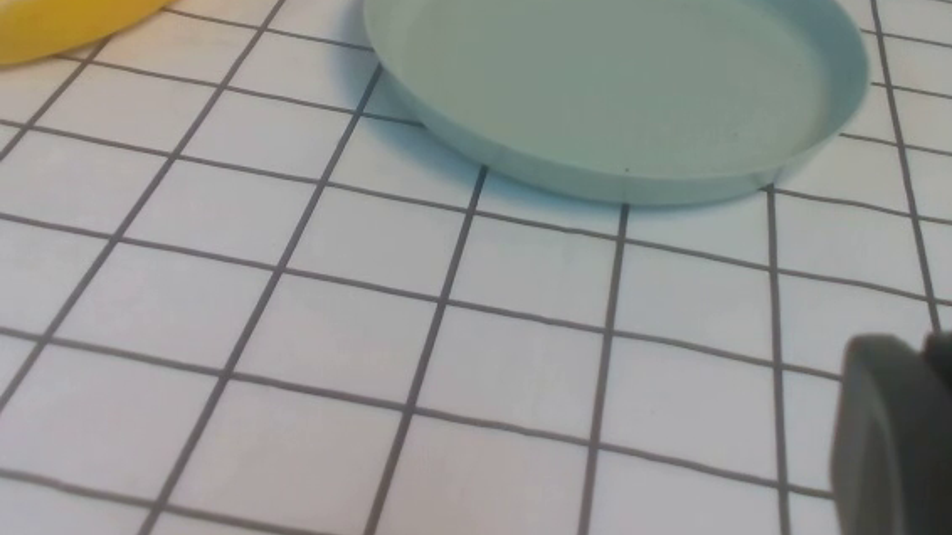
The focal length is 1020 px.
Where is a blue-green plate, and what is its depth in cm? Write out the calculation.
Location: (614, 52)
Edge pixels: (363, 4), (861, 104)
Apparent size = √((861 - 363)² + (104 - 4)²) = 508 px
Real size ≈ 18.7 cm
Depth = focal length · real size / apparent size = 1020 · 18.7 / 508 = 37.5 cm
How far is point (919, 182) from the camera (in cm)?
37.2
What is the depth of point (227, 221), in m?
0.324
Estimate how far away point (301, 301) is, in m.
0.302
